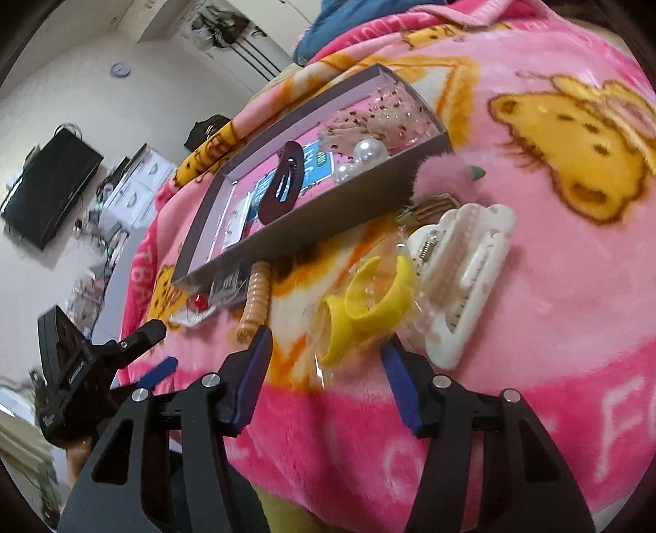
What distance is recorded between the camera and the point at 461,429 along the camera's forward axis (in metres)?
0.050

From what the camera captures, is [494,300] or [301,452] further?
[301,452]

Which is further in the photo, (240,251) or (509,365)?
(240,251)

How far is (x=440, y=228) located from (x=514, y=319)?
0.177ft

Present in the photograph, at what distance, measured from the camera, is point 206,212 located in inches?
13.09

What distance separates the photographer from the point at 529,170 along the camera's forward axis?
0.351ft

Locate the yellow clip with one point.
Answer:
(369, 299)

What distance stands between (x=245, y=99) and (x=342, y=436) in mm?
3706

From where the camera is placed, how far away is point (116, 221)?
1.010 meters

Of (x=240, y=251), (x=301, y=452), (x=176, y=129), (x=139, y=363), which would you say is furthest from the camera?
(x=176, y=129)

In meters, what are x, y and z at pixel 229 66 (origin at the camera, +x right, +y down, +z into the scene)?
(-1.237, -2.599, 2.237)

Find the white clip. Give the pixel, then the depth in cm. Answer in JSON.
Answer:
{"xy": [463, 271], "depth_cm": 9.0}

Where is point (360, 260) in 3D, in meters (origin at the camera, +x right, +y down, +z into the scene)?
(0.021, -0.006, 0.158)

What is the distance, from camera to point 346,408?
120mm

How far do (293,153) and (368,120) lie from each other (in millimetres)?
100

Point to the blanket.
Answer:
(574,287)

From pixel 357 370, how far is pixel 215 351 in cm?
14.5

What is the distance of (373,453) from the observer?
101 mm

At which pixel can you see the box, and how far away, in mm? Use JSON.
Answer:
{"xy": [328, 213], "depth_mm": 163}

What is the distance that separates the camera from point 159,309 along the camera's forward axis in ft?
1.165

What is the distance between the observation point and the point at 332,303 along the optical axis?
12.2cm
